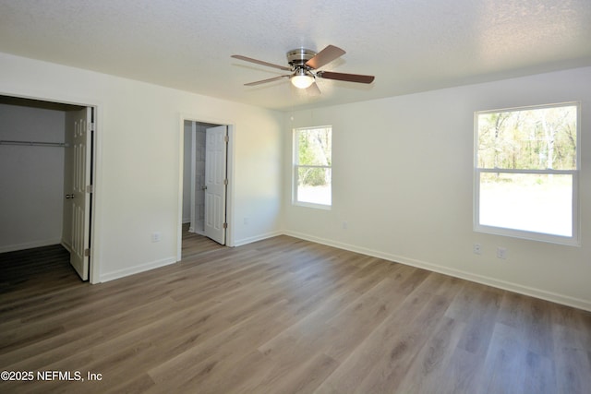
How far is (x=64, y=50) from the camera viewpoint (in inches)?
102

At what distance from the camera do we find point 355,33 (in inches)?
85.8

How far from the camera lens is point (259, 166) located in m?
5.20

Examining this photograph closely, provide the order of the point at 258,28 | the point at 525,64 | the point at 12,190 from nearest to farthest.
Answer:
the point at 258,28 < the point at 525,64 < the point at 12,190

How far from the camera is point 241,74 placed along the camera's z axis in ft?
10.4

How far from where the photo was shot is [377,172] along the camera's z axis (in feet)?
14.3

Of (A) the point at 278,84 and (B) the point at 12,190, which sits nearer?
(A) the point at 278,84

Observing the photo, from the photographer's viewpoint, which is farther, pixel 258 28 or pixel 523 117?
pixel 523 117

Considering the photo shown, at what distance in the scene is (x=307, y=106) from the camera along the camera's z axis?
16.2 feet

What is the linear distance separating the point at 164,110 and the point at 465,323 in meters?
4.26

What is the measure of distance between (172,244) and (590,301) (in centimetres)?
491

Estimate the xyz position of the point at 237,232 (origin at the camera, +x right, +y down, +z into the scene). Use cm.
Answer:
(-101, 63, 492)

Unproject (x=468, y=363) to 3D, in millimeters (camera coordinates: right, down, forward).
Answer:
(1271, 1220, 2062)

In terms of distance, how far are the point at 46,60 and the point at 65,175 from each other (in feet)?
8.51

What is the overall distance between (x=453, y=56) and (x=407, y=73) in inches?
20.4

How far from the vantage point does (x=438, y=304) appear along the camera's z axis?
116 inches

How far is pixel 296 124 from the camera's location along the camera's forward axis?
5.43 m

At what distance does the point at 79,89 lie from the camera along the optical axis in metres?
3.11

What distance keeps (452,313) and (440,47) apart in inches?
97.2

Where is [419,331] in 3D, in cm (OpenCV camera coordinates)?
(108, 118, 245)

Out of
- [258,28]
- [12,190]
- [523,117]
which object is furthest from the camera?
[12,190]

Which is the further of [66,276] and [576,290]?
[66,276]

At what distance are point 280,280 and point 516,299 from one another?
2634 mm
